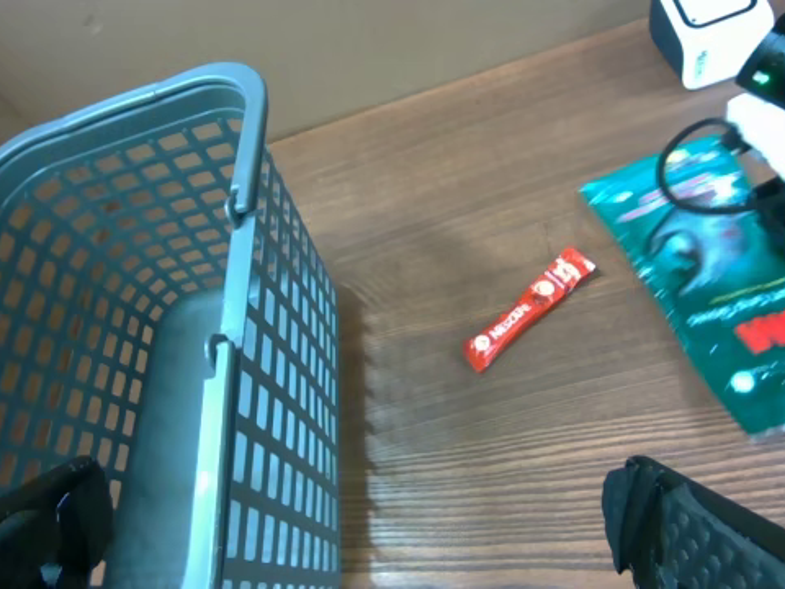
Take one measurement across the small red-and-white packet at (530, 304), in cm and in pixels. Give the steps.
True size: about 15.4 cm
Edges: (467, 361), (583, 257)
Size in pixels = sqrt((583 - 467)^2 + (361 - 257)^2) = 156 px
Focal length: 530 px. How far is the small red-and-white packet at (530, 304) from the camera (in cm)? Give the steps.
Depth = focal length * true size / size in pixels = 530 * 15.4 / 156 = 52.3 cm
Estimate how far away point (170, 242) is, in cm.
58.8
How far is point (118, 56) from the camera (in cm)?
68.2
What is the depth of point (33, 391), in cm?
48.1
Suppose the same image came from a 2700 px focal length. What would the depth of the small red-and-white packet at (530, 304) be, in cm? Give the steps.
Depth = focal length * true size / size in pixels = 2700 * 15.4 / 156 = 266.5 cm
